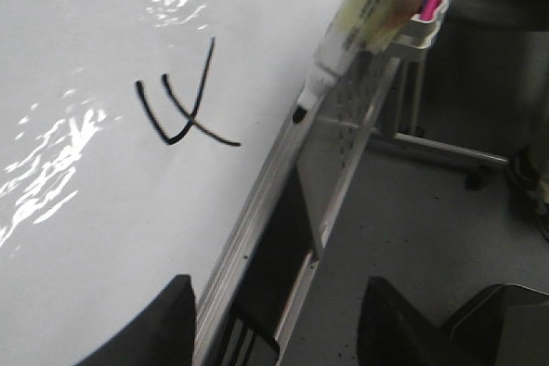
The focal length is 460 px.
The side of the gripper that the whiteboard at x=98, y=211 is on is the left.
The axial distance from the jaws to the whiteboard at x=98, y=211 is 0.118 m.
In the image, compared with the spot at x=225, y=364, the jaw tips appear higher.
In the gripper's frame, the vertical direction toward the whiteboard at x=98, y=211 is down.
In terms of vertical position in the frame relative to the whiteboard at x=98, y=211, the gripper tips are further down.
